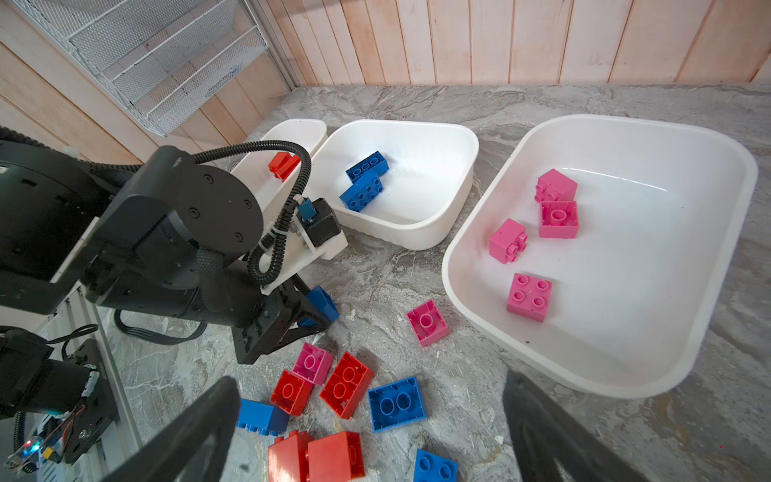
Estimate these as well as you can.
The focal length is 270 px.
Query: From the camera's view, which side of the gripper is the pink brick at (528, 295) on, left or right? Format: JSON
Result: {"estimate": "right"}
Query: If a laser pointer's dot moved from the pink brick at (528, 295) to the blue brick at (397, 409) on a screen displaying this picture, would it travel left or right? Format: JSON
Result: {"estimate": "left"}
